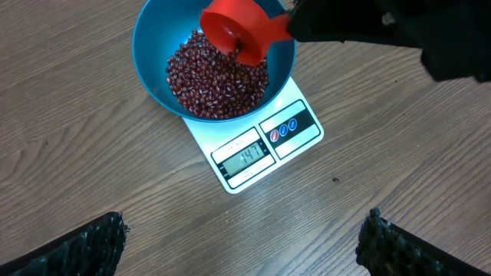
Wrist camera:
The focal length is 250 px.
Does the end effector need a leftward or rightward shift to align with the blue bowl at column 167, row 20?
Left
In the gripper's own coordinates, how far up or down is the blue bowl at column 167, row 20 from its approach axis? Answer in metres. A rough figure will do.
Up 0.07 m
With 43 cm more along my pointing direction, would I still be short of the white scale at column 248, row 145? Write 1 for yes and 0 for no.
0
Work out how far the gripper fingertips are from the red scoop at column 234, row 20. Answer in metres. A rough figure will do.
0.16 m
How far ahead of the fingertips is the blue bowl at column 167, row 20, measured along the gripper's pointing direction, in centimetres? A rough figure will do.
25 cm
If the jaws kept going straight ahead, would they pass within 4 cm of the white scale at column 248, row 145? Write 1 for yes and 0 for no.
0
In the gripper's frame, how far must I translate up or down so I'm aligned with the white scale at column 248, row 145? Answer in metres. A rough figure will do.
Down 0.08 m
